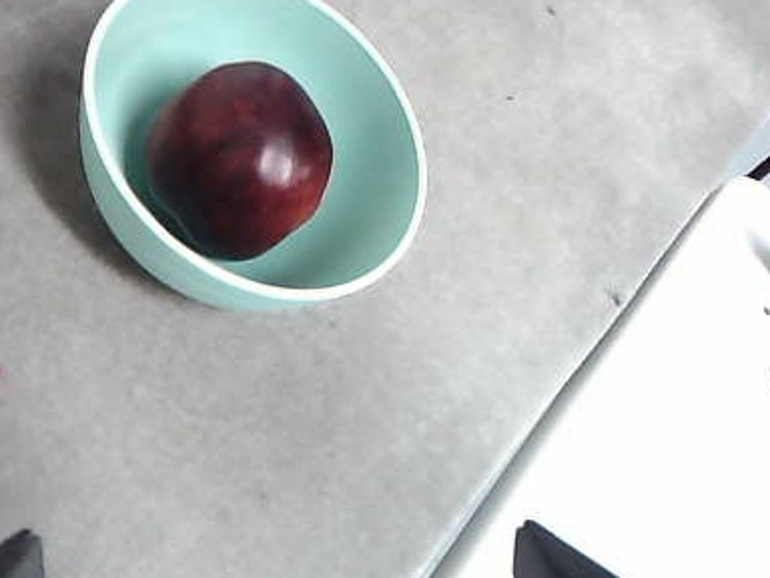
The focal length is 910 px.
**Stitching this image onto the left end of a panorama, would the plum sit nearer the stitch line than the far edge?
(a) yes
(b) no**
b

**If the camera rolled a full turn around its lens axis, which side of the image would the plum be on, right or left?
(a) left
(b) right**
a

